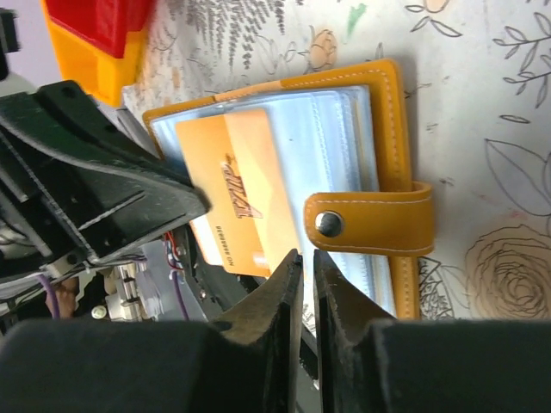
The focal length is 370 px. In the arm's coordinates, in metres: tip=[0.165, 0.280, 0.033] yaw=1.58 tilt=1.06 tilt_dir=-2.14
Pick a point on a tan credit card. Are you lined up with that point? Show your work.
Tan credit card: at (232, 217)
Spot straight below the gripper: (360, 239)
Offset right in the picture ≈ -0.053 m
Offset up in the picture ≈ 0.000 m
Picture right, in the arm's axes = (cos(yaw), sin(yaw)) = (cos(1.58), sin(1.58)) = (-0.009, 1.000)
Picture up, in the arm's axes = (-sin(yaw), cos(yaw)) = (-1.000, -0.009)
Move = offset right × picture right + offset up × picture up = -0.053 × (-0.009, 1.000) + 0.000 × (-1.000, -0.009) = (0.000, -0.053) m
New position = tip + move = (0.165, 0.280) + (0.000, -0.053) = (0.165, 0.227) m
Length of the move = √(0.000² + (-0.053)²) = 0.053 m
Lined up (within 0.02 m)? 0.053 ≥ 0.02, so no
